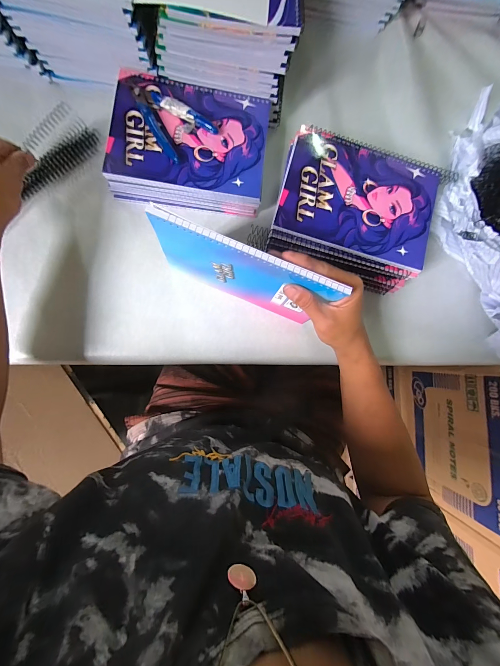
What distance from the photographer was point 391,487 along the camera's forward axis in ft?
1.035

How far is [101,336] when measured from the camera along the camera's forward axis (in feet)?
1.185

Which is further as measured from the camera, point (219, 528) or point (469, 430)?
point (469, 430)

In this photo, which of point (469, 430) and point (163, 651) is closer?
point (163, 651)

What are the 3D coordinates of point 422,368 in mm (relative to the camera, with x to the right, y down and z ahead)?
(432, 89, 695)

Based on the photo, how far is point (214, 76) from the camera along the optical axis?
35.9 centimetres

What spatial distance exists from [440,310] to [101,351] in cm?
49.2

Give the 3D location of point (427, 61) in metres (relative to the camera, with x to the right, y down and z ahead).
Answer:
(0.300, -0.458, 0.468)

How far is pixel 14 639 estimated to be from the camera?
0.125 m

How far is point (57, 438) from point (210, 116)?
58.2 cm

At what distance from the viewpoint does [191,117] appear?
34.8cm

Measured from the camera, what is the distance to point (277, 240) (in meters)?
0.356

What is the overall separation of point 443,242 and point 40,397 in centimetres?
73.3

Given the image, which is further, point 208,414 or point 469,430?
point 469,430

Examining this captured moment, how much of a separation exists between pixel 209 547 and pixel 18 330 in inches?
13.57

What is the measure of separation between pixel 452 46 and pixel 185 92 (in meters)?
0.476

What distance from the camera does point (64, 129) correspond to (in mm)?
359

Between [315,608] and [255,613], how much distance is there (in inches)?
1.29

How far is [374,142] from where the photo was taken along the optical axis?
0.444m

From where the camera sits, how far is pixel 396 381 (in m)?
0.773

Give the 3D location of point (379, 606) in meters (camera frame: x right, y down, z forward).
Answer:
(0.081, 0.171, 0.173)

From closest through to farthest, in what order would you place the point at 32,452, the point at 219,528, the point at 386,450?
the point at 219,528 → the point at 386,450 → the point at 32,452

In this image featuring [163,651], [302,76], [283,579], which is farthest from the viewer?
[302,76]
